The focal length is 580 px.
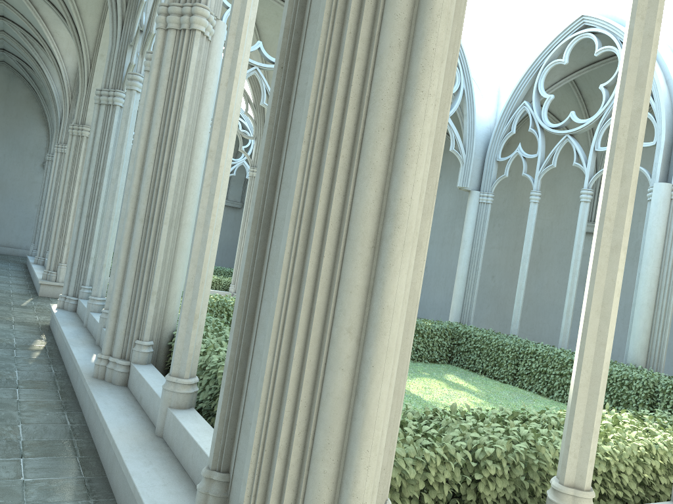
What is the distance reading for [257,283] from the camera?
2669mm

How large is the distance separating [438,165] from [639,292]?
8764mm

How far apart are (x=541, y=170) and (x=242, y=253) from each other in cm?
798

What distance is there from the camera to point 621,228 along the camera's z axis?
3253 mm

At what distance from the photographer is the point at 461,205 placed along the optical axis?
20884mm

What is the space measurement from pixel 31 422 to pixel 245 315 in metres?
3.58

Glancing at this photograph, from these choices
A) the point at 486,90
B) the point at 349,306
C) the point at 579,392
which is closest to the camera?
the point at 349,306

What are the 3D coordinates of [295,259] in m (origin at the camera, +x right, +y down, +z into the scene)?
(-0.16, 0.03, 2.31)

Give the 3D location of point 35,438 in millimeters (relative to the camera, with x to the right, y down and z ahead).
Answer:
(-2477, 1537, 4792)

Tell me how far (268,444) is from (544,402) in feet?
28.1

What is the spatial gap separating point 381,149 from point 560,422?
3.21m

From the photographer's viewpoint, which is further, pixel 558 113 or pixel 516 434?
pixel 558 113

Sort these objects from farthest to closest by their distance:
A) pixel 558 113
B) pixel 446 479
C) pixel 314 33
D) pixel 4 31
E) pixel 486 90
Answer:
pixel 4 31 > pixel 558 113 > pixel 486 90 > pixel 446 479 > pixel 314 33

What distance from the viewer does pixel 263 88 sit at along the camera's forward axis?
1108 centimetres

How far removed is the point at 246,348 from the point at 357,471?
0.78 m

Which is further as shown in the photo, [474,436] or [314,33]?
[474,436]

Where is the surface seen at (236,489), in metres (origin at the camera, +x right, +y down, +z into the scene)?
(-0.44, 1.05, 2.56)

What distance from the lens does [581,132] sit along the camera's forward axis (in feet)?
39.0

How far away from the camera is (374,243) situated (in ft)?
7.43

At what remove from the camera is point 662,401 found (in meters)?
8.61

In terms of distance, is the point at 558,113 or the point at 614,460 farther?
the point at 558,113

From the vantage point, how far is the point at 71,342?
7.07 metres

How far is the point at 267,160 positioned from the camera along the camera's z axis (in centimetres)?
268
